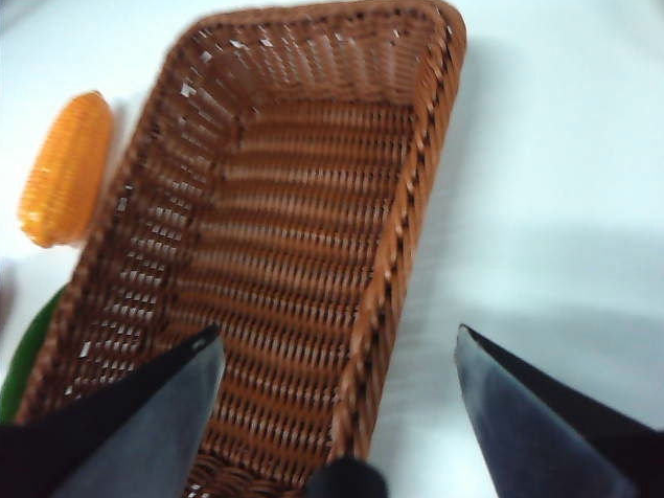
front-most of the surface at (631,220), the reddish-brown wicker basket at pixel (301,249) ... The surface at (631,220).
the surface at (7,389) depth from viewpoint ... 29.2 centimetres.
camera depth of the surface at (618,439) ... 5.7 centimetres.
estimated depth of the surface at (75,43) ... 48.1 centimetres.
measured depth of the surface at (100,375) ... 27.7 centimetres.
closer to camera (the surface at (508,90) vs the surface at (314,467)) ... The surface at (314,467).
